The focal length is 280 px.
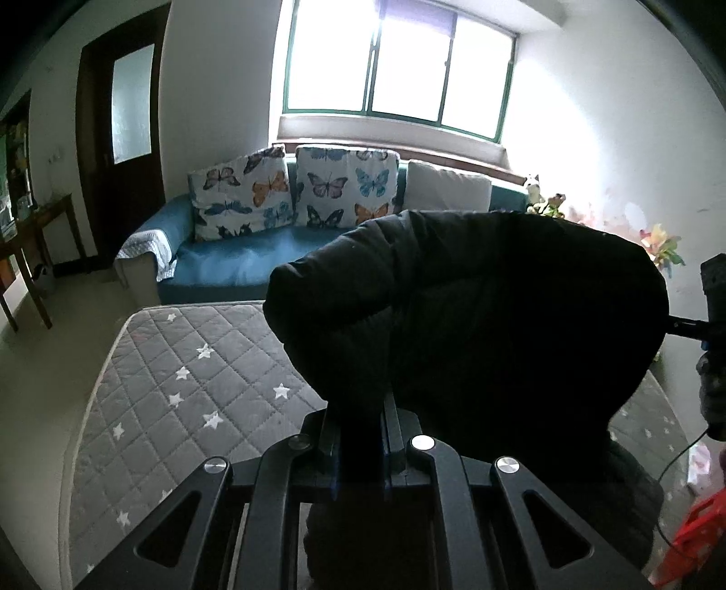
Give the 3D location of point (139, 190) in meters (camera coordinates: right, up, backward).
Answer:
(-1.554, 0.839, -1.354)

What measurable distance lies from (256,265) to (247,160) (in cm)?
71.0

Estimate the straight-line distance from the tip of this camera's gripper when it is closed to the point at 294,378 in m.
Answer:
0.333

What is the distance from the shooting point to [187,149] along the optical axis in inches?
51.91

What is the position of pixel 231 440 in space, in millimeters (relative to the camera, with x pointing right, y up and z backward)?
(-184, -183, -334)

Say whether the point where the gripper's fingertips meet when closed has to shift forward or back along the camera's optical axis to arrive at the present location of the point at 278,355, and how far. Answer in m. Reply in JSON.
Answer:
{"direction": "forward", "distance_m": 0.335}

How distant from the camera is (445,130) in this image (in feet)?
6.548

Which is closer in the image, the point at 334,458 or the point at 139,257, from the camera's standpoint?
the point at 334,458

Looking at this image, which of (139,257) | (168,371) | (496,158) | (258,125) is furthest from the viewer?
(496,158)

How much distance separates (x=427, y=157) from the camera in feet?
6.176

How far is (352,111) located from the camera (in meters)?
1.877

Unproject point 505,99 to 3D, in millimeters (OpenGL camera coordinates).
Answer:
(1360, 2004, -1822)

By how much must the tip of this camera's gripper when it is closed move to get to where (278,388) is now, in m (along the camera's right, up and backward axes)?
(-0.131, -0.086, -0.284)

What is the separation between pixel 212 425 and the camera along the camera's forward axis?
345 millimetres

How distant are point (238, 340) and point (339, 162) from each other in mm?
1450

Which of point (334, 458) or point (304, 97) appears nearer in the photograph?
point (334, 458)

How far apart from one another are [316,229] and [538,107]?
218.4 centimetres

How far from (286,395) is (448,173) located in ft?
5.721

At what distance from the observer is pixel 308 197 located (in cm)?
161.7

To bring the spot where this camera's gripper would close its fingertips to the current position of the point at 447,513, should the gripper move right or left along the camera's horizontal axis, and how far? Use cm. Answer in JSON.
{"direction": "right", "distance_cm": 1.9}

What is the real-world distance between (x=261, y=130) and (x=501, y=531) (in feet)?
6.514

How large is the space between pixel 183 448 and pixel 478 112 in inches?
114.88

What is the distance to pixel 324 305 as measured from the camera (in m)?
0.090

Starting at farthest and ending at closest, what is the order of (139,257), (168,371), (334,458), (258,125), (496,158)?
(496,158), (258,125), (139,257), (168,371), (334,458)

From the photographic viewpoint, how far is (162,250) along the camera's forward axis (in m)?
1.118

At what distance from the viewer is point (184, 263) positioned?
4.198ft
